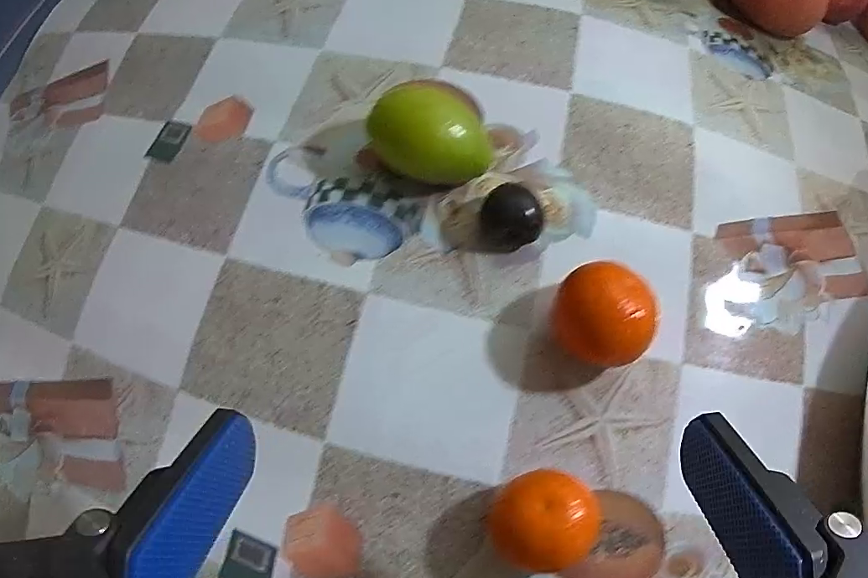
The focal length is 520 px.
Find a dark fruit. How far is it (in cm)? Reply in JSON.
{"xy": [512, 214], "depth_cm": 19.9}
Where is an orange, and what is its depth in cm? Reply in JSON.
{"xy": [605, 313], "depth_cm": 17.1}
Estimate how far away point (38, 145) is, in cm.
22.6
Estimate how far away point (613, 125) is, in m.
0.238
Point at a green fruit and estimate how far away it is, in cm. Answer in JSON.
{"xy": [428, 135], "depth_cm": 19.7}
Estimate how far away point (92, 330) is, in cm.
18.9
